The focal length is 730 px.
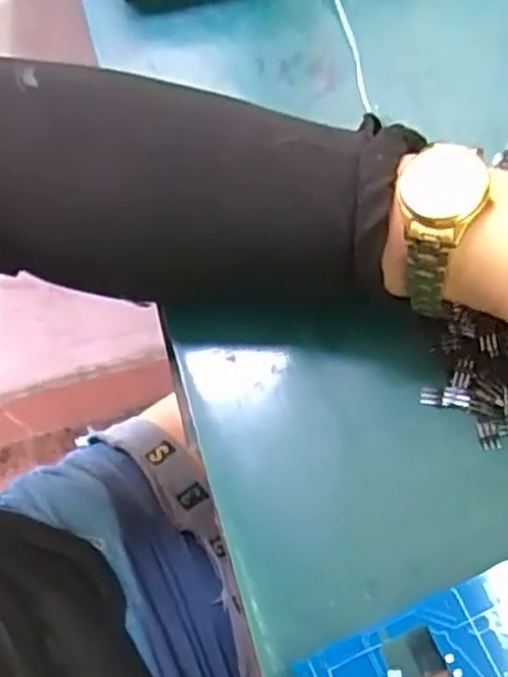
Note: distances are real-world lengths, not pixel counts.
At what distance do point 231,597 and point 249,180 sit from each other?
0.270 m

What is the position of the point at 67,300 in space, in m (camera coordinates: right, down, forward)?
(-0.216, -0.038, 0.912)

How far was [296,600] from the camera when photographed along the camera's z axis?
27.2 centimetres

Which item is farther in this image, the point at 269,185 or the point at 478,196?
the point at 269,185

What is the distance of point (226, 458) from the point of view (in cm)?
28.9

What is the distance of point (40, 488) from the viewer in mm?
474

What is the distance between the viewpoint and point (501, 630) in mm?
227

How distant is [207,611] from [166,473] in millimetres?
93

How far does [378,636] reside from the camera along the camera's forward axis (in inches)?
8.98

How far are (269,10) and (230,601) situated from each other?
0.319m

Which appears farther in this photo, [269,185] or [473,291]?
[269,185]

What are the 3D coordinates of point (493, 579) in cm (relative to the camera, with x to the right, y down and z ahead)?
(8.2, 8.3, 23.4)

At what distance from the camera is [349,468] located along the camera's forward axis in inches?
11.16

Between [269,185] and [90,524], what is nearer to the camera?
[269,185]

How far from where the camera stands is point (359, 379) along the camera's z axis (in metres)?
0.289

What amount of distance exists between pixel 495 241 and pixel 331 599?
14.6cm

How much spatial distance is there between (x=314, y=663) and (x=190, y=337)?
0.143m

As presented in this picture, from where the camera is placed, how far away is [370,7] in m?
0.367

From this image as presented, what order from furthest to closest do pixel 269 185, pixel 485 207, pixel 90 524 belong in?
pixel 90 524
pixel 269 185
pixel 485 207

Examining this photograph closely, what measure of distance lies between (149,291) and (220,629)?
0.759 ft

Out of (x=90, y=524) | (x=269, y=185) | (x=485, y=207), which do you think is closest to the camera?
(x=485, y=207)

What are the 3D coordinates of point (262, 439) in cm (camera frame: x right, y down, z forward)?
(0.4, 4.2, 29.0)

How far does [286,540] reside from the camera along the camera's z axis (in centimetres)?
27.9
